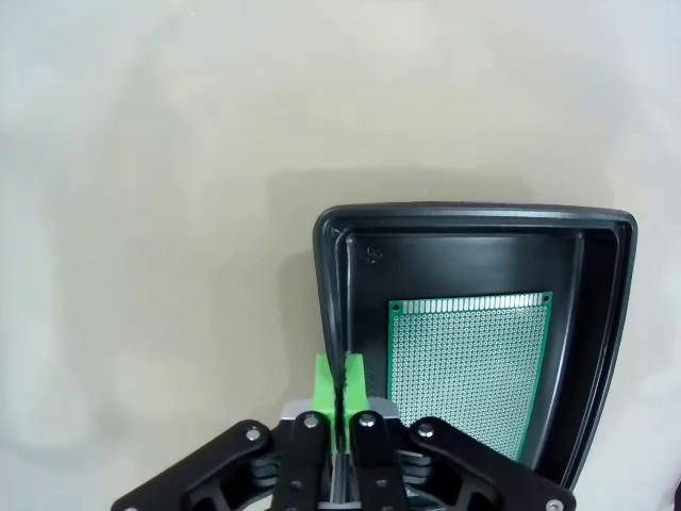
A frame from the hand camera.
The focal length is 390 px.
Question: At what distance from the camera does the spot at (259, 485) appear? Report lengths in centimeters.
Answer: Roughly 9.4 cm.

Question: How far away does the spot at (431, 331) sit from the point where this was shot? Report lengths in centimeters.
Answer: Roughly 15.5 cm.

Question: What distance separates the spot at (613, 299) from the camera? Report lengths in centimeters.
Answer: Roughly 14.3 cm.

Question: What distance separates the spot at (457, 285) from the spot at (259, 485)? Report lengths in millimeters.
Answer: Roughly 105 mm.

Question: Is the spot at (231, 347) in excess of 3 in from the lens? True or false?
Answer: True.

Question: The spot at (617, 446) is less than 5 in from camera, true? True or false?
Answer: False.

